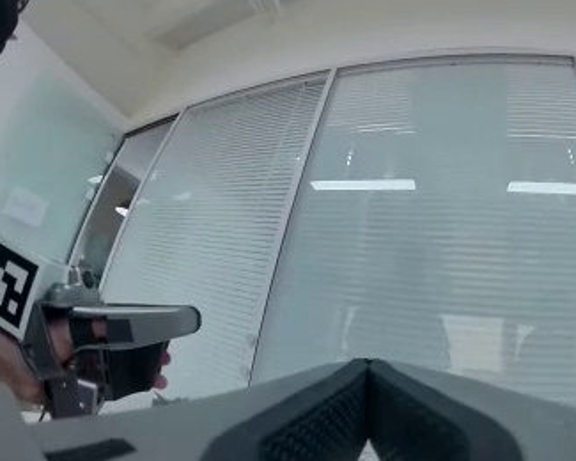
How far back from the lens is the surface at (133, 146) in cm? Digits only. 241.1
Distance of the surface at (192, 257) from the lens in cm? Digits only. 116.1
For the log: distance between the surface at (222, 96) and the surface at (254, 293) in cm? Digits only. 133.4
Need depth of the surface at (516, 71) from the camera. Give it in cm. Digits only. 74.6
Could you figure out which of the surface at (348, 311) and the surface at (142, 48) is farther away? surface at (142, 48)
